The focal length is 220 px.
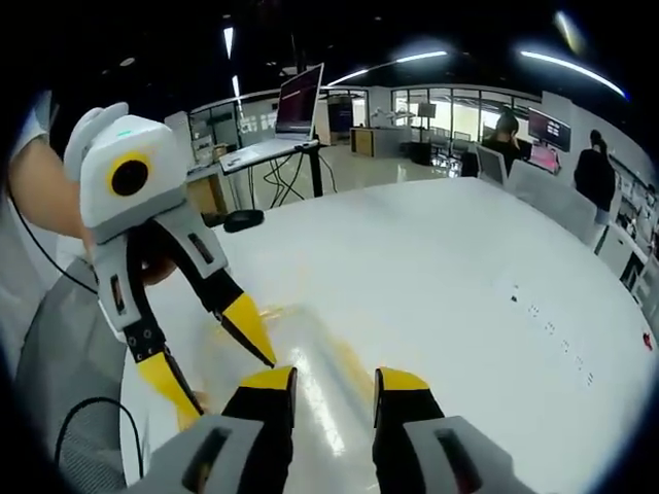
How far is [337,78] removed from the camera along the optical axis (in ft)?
12.653

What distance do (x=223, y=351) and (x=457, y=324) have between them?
11.27 inches

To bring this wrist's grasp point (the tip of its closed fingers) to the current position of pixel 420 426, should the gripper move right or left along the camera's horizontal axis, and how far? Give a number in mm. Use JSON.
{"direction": "right", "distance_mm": 21}

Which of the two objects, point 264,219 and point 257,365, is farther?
point 264,219

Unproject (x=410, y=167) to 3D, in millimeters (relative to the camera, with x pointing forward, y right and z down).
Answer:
(3431, 1420, -1723)

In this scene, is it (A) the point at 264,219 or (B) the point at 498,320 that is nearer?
(B) the point at 498,320

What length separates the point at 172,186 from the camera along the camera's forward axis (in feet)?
0.340

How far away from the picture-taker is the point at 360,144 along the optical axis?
12.825 feet

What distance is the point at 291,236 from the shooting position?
0.419 meters

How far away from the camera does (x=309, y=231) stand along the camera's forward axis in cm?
43.1

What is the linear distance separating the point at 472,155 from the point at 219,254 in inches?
153.05

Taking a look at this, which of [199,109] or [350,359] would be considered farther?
[199,109]

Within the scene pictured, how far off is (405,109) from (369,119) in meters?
1.008

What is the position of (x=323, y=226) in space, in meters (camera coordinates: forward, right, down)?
(0.439, -0.015, -0.074)

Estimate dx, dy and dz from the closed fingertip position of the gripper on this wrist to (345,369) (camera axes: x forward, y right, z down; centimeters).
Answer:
(7.4, 0.3, 5.3)

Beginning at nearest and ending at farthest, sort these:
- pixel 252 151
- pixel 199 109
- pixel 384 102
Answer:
pixel 252 151, pixel 199 109, pixel 384 102

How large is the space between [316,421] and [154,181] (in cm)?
22.4

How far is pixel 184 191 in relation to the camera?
120 mm

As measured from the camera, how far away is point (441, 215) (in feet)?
1.499

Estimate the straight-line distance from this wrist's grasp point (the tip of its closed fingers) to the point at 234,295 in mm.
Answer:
81

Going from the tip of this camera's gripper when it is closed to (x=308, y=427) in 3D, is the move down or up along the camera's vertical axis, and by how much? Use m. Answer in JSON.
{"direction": "down", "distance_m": 0.093}

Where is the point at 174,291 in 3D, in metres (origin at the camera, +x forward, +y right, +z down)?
(0.310, -0.277, 0.050)

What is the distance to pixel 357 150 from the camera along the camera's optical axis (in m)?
4.082

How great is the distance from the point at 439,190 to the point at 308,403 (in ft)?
2.184

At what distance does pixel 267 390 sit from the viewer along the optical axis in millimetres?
79

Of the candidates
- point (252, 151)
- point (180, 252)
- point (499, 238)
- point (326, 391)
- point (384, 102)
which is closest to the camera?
point (180, 252)

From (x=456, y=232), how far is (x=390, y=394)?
1.338 ft
